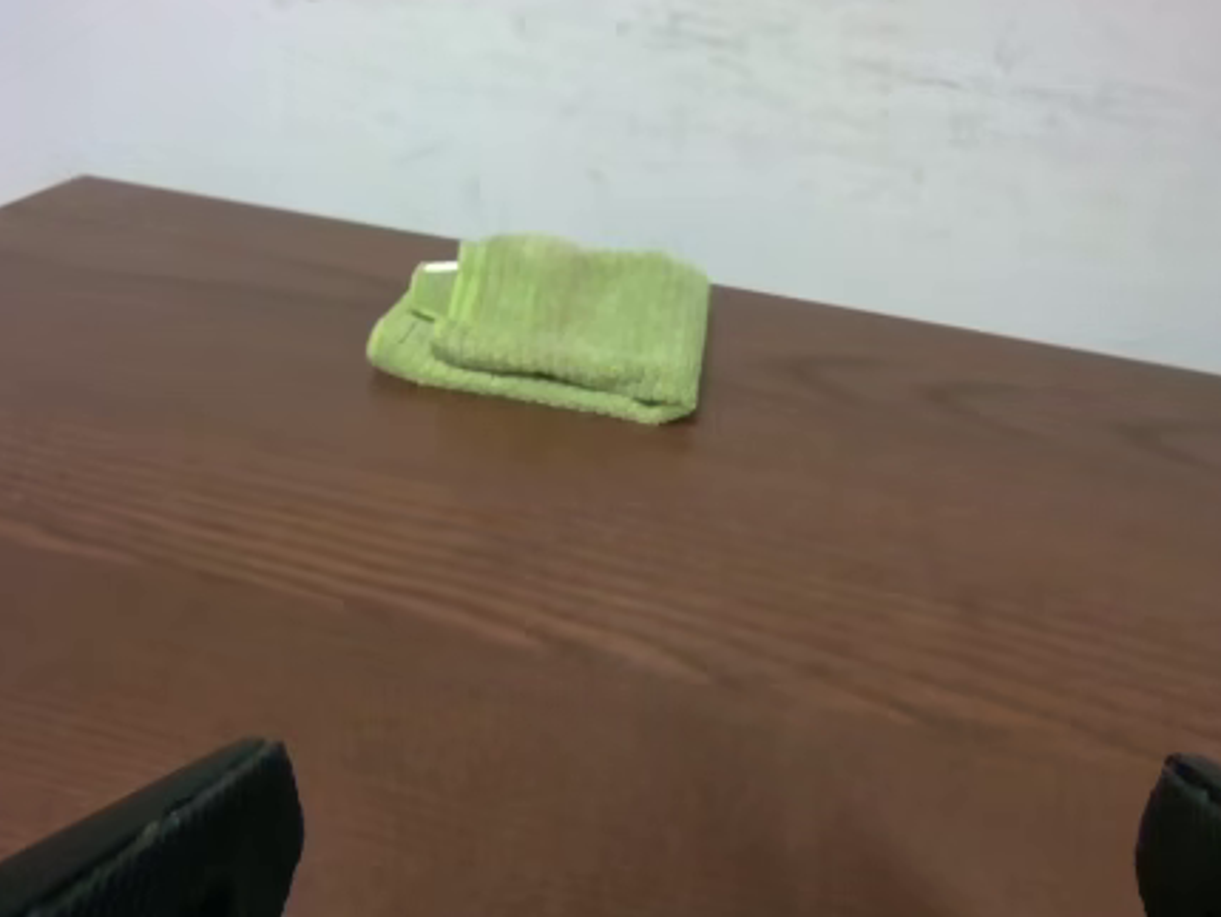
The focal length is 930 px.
Question: I'd like the real length of the cloth near <557, 325>, please. Report lengths in inches.
Answer: 6.3

